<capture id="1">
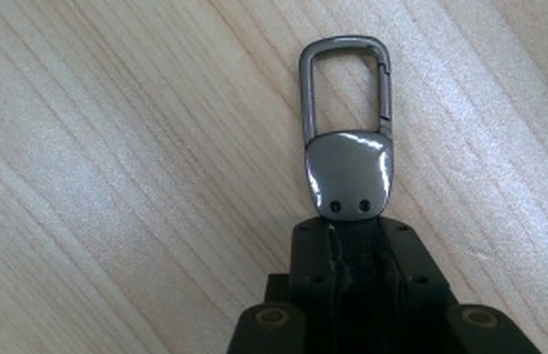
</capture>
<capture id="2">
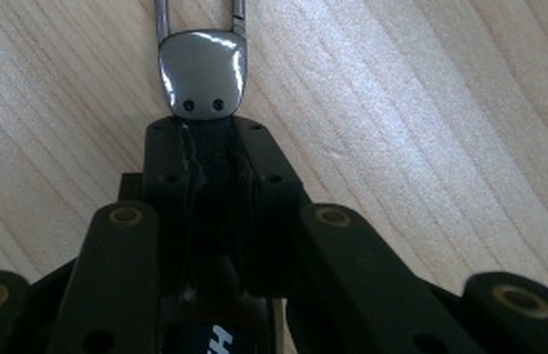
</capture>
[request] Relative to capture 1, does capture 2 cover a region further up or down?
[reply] down
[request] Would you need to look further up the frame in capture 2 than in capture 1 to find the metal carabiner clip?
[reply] yes
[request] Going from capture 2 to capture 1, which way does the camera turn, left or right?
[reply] left
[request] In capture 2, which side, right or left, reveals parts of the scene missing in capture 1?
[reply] right
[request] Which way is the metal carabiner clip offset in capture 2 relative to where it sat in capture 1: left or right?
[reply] left
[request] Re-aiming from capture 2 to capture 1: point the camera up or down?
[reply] up
